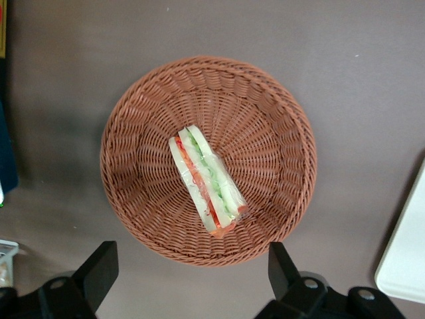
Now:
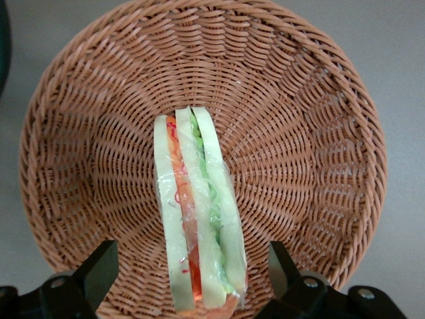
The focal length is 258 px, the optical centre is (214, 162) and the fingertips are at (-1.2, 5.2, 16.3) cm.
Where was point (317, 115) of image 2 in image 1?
[278, 126]
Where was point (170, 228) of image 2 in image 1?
[195, 197]
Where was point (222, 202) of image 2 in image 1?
[217, 175]
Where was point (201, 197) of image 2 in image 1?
[205, 177]
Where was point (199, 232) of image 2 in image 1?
[209, 194]
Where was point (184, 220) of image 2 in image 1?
[200, 191]
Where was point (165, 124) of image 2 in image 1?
[175, 142]
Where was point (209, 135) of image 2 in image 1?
[201, 141]
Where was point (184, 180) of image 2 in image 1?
[195, 171]
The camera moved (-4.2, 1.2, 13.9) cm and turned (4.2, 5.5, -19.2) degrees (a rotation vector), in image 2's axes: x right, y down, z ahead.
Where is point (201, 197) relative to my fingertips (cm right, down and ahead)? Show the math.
Match in image 1: (205, 177)
Lens distortion: small
Corrected for the turn = (205, 177) rotated by (-4.2, -5.5, 19.2) degrees = (173, 188)
Disparity in x = 173 - 201 = -28 px
Pixels from centre = 173 - 214 = -41 px
Depth = (focal length * move right - pixels from centre * move ahead) / disparity = (258 * (-4.2) - (-41) * 13.9) / (-28) = (-1083.6 - (-569.9)) / (-28) = -513.7 / (-28) = 18.3 cm
Right of the camera = (x - centre x) * depth / focal length = (201 - 214) * 18.3 / 258 = -0.9 cm
Down from the camera = (y - centre y) * depth / focal length = (197 - 162) * 18.3 / 258 = 2.5 cm
From the fingertips = (right, down, depth) - fingertips = (-0.9, 2.5, 18.3) - (-1.2, 5.2, 16.3) = (0.3, -2.7, 2.0) cm
Between the fingers? no
